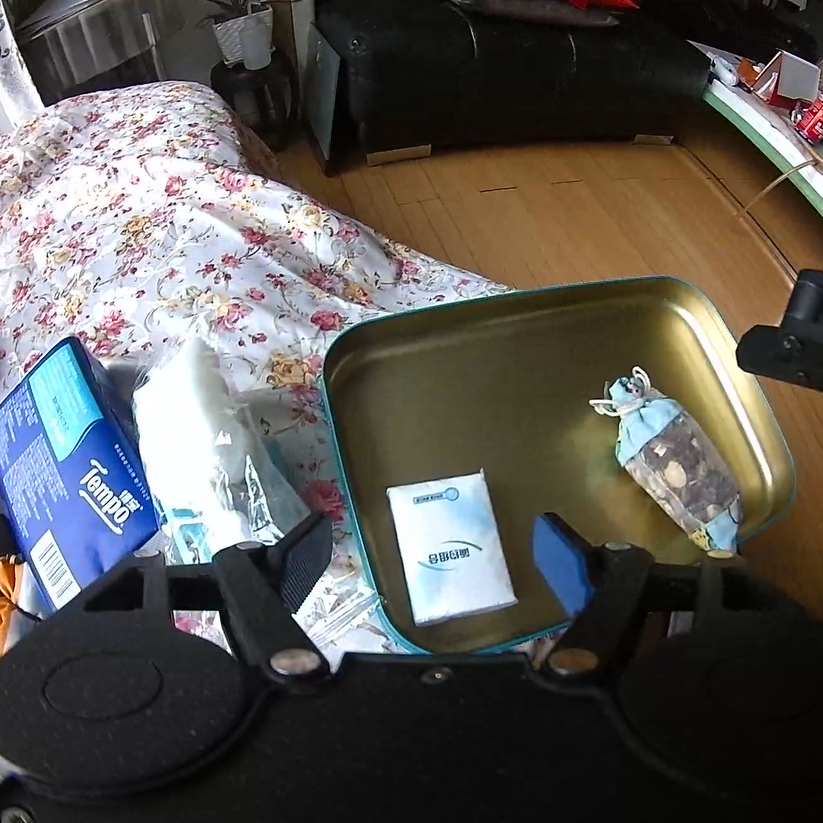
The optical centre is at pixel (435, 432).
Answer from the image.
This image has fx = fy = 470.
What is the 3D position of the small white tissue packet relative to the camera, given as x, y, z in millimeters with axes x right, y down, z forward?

(7, 72, 233)

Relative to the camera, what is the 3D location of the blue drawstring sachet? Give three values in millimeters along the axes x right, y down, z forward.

(143, 29, 257)

